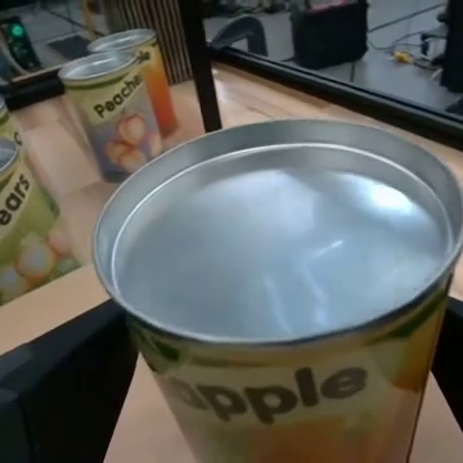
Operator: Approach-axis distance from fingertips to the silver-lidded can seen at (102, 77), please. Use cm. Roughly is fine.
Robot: 25 cm.
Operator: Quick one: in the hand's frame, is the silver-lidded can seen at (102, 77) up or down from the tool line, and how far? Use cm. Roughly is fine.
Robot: Up: 6 cm.
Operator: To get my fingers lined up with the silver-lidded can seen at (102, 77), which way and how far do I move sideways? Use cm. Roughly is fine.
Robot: Left: 13 cm.
